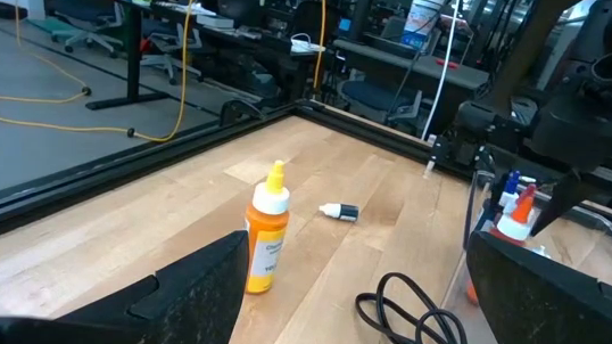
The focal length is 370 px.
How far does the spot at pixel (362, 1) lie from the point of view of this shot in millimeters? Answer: 1128 mm
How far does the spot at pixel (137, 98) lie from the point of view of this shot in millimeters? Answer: 2927 mm
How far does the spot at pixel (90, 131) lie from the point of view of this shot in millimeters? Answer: 2282 mm
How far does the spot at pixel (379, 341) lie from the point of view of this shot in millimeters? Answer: 310 mm
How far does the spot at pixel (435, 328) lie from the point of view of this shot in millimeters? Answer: 334 mm
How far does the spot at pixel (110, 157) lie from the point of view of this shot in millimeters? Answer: 433 mm
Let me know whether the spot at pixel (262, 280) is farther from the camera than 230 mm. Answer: yes
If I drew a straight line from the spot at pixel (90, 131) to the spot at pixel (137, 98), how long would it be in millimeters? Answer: 723 mm
